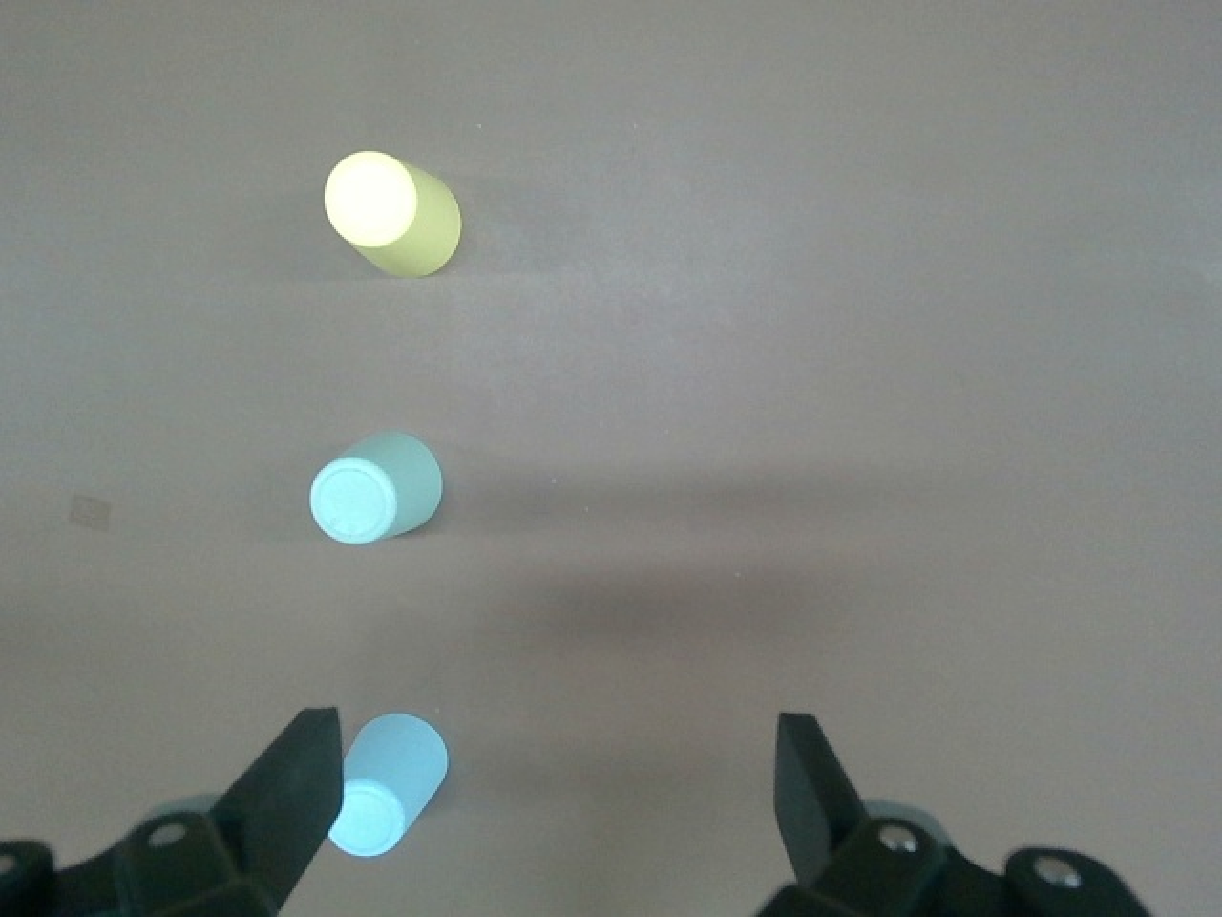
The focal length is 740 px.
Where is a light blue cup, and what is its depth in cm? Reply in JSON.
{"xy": [379, 491], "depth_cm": 46.5}
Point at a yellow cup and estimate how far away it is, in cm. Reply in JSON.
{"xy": [392, 211], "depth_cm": 44.4}
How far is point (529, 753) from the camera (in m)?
0.577
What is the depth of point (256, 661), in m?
0.571
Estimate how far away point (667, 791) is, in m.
0.579
